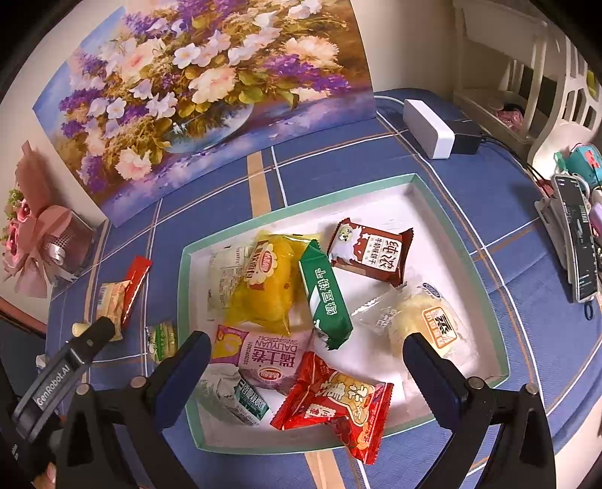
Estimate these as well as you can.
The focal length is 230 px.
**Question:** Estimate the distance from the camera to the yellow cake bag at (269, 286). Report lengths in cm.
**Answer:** ~18.6 cm

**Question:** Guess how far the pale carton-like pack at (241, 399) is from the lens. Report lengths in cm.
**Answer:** ~15.3 cm

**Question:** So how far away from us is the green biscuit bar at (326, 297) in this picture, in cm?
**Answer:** ~17.6 cm

